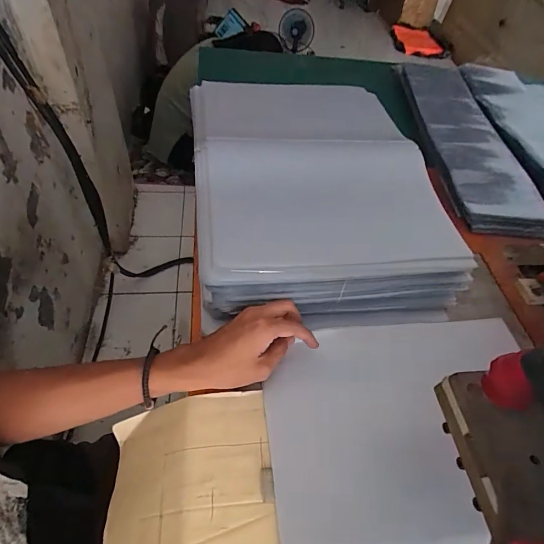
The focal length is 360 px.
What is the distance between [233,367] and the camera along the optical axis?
365mm

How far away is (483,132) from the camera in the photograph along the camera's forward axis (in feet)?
2.40

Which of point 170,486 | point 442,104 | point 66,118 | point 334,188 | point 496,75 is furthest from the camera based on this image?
point 66,118

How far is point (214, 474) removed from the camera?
1.117 feet

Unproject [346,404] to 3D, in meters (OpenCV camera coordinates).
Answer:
(0.082, 0.145, 0.393)

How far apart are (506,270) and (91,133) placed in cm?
113.6

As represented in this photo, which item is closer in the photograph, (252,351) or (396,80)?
(252,351)

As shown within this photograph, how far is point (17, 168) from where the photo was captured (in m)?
0.84

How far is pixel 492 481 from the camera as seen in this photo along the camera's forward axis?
0.26 m

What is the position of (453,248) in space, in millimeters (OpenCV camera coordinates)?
(229, -30, 456)

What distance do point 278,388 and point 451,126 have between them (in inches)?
25.91

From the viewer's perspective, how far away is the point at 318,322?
0.47m

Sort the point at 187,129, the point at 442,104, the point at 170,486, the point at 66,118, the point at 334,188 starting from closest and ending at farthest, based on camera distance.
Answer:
the point at 170,486
the point at 334,188
the point at 442,104
the point at 66,118
the point at 187,129

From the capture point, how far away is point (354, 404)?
0.39 meters

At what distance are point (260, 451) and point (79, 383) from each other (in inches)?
7.51

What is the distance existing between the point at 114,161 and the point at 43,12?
0.66 metres

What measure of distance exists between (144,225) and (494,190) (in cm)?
135.5

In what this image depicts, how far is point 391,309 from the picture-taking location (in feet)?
1.56

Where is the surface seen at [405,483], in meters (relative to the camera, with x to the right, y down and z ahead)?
(0.128, 0.203, 0.345)

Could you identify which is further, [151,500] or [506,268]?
[506,268]

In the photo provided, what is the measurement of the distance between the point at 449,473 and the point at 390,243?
0.842ft

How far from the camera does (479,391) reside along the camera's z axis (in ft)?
0.94
